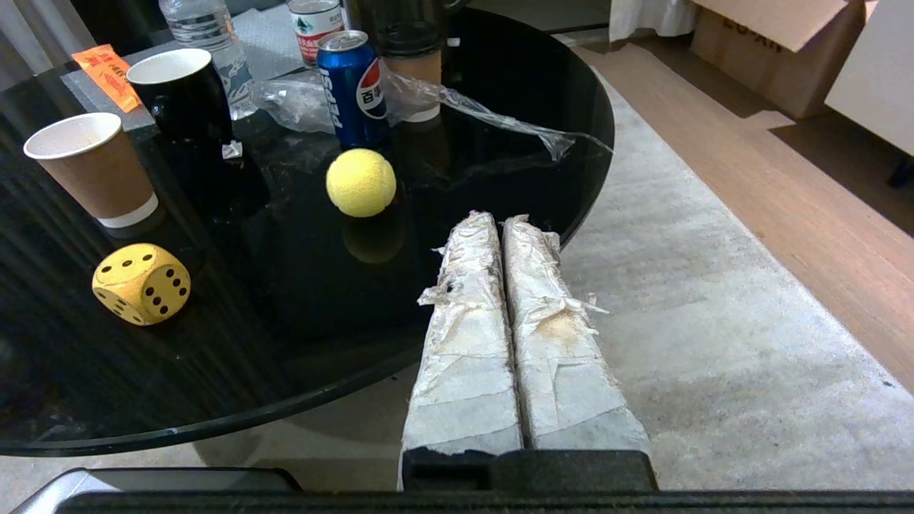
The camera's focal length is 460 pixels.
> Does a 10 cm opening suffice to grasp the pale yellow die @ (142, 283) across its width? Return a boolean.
True
